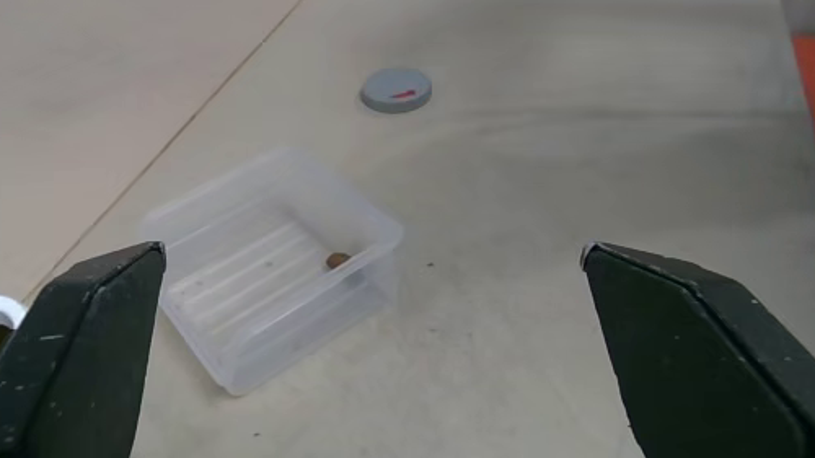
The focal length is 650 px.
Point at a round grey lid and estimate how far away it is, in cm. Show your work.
Position in the image: (396, 90)
Edges: (361, 91), (431, 91)
Span in the image = 431 - 361 = 70 px
Actual span ≈ 4.5 cm
Depth = focal length × actual span / span in the image = 650 × 4.5 / 70 = 41.8 cm
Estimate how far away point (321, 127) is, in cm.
40.4
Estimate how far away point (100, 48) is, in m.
0.535
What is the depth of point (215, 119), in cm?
42.9
